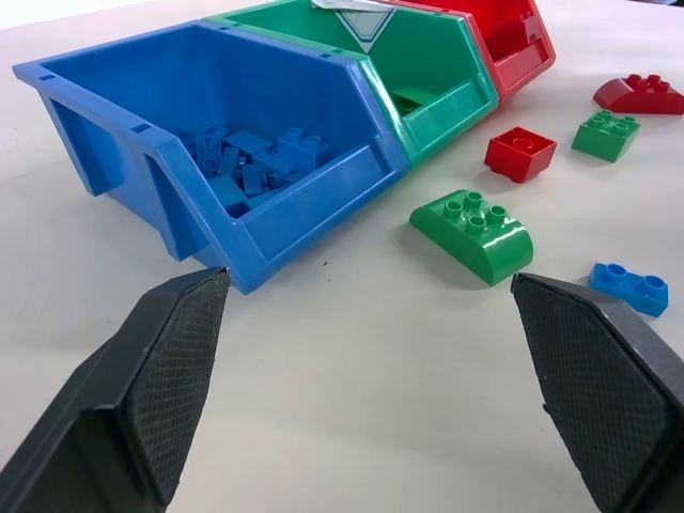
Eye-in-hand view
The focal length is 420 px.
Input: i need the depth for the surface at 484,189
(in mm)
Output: 277 mm.
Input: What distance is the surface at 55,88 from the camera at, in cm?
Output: 21 cm.
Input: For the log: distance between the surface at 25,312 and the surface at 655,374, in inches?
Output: 10 in.
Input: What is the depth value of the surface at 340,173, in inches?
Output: 8 in.
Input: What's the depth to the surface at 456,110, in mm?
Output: 279 mm.
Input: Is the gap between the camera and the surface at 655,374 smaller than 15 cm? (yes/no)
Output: Yes.
